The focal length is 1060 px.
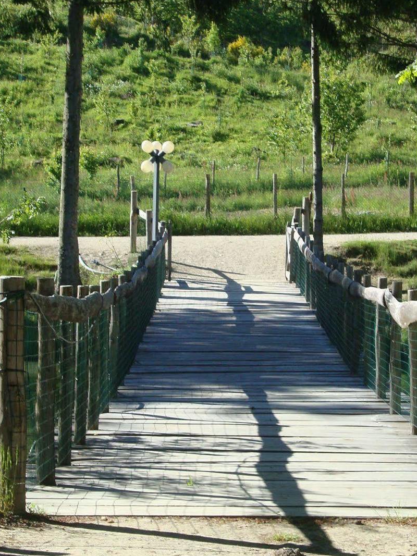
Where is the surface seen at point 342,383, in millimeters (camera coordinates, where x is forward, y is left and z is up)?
(10652, -1349, -1063)

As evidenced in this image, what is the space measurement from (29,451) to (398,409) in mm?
3563

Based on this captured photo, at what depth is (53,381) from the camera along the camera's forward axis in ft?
20.9

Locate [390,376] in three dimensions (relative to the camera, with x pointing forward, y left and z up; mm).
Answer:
(8989, -1541, -836)

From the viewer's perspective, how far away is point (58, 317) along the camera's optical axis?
250 inches

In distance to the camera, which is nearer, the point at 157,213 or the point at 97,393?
the point at 97,393

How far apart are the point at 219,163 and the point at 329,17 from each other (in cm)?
2378

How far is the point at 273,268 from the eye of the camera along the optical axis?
85.1 ft

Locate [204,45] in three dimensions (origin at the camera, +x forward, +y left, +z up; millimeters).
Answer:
(64083, 238, 14137)

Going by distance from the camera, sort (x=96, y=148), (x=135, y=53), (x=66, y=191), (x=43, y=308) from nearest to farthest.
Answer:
(x=43, y=308) → (x=66, y=191) → (x=96, y=148) → (x=135, y=53)

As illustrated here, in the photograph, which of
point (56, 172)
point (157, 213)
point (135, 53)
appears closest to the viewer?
point (157, 213)

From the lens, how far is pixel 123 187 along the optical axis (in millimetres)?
38866

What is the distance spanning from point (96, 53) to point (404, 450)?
55125mm

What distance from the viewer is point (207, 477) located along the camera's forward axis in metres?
6.65

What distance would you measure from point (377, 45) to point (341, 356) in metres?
8.76

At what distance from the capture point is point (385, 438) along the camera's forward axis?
7.89 metres

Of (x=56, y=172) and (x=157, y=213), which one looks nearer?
(x=157, y=213)

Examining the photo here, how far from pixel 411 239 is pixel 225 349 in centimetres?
1565

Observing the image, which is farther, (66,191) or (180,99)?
(180,99)

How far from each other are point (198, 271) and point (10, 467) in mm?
19746

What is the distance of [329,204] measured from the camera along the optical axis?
118ft

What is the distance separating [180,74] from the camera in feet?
188

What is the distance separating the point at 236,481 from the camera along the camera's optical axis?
656 cm
